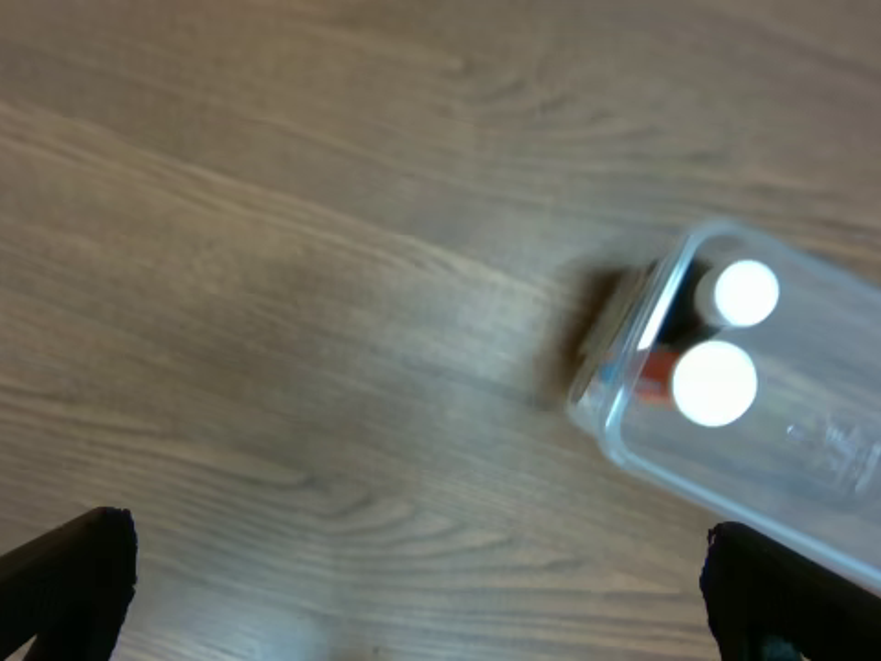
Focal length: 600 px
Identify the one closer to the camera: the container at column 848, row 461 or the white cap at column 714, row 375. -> The white cap
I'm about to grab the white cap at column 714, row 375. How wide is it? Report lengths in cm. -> 3.7 centimetres
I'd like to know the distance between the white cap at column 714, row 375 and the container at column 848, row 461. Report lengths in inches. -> 8.6 inches
